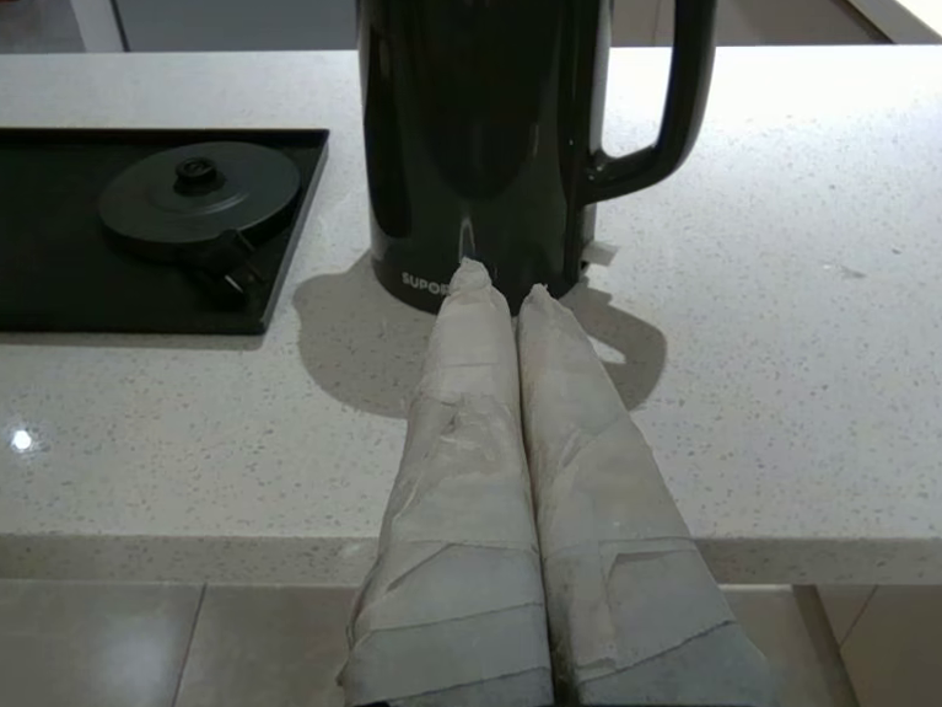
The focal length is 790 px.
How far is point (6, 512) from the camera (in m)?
0.368
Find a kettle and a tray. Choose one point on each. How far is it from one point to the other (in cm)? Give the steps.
Kettle: at (504, 114), depth ≈ 38.6 cm
Tray: at (11, 248), depth ≈ 52.8 cm
Difference in the image plane ≈ 32.7 cm
Depth difference = 52.8 − 38.6 = 14.2 cm
Straight-line distance = √(difference in the image plane² + depth difference²) = √(32.7² + 14.2²) = 35.7 cm
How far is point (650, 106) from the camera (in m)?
0.677
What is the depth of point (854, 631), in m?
1.071
